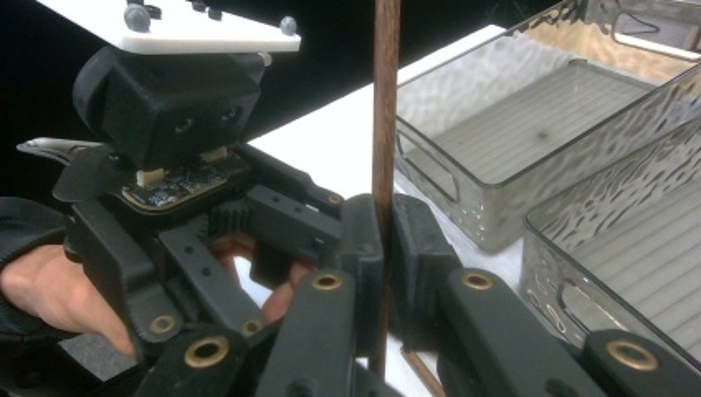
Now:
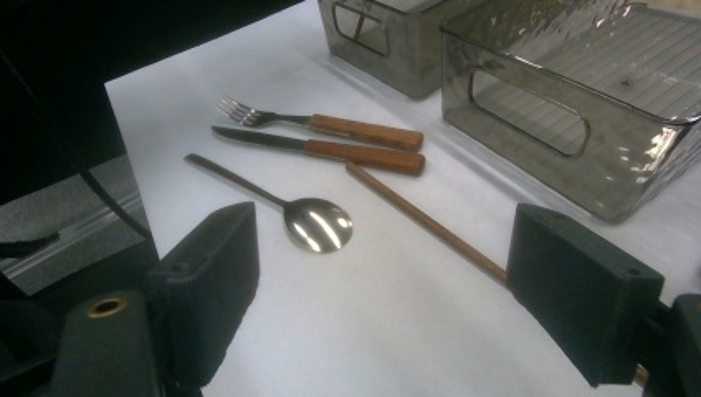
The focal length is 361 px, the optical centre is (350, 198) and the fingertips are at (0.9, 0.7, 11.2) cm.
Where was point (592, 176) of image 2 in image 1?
out of view
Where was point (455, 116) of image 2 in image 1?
[536, 298]
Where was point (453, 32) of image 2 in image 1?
[541, 232]
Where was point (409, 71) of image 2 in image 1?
[482, 226]
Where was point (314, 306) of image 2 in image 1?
out of view
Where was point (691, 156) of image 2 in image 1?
out of view
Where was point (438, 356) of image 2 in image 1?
out of view
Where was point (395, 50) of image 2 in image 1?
[467, 202]
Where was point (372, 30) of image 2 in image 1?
[440, 173]
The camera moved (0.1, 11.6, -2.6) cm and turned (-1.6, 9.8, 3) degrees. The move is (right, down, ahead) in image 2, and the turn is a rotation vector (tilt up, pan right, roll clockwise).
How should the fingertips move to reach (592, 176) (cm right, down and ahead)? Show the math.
Match in image 1: out of view, so can't triangulate
Depth ≈ 19.9 cm
Right of the camera ≈ 13.5 cm
Down from the camera ≈ -1.2 cm
From the fingertips = (right, down, depth) − fingertips = (13.5, -1.2, 19.9) − (0.9, 0.7, 11.2) = (12.6, -1.9, 8.7) cm
Between the fingers? no
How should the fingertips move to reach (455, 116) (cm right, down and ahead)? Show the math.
Match in image 1: (536, 298)
Lens distortion: small
Without the rotation = (536, 298) rotated by (1.6, -9.8, -3) degrees = (467, 273)
Disparity in y = 273 − 116 = 157 px
Pixels from centre = 273 − 198 = 75 px
Depth = (focal length × move down − pixels from centre × move ahead) ÷ disparity = (361 × 11.6 − 75 × (-2.6)) ÷ 157 = (4187.6 − (-195)) ÷ 157 = 4382.6 ÷ 157 = 27.9 cm
Right of the camera = (x − centre x) × depth ÷ focal length = (455 − 350) × 27.9 ÷ 361 = 8.1 cm
Down from the camera = (y − centre y) × depth ÷ focal length = (116 − 198) × 27.9 ÷ 361 = -6.3 cm
From the fingertips = (right, down, depth) − fingertips = (8.1, -6.3, 27.9) − (0.9, 0.7, 11.2) = (7.2, -7.0, 16.7) cm
Between the fingers? no
